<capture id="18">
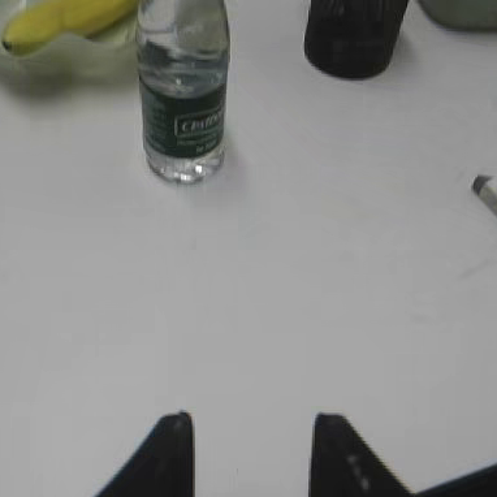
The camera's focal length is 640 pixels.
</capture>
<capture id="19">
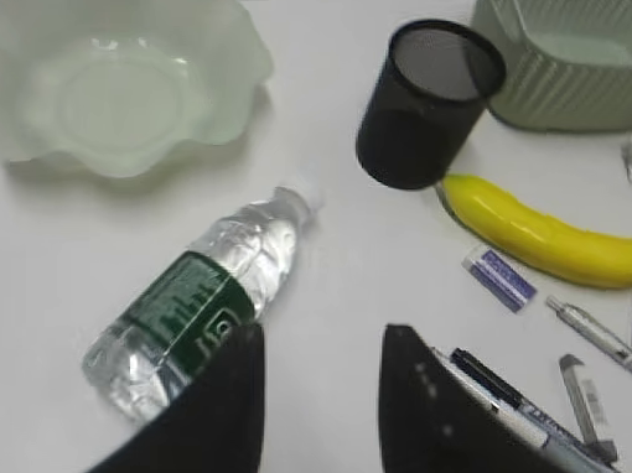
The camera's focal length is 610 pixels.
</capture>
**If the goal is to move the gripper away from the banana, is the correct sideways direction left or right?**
left

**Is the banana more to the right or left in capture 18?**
left

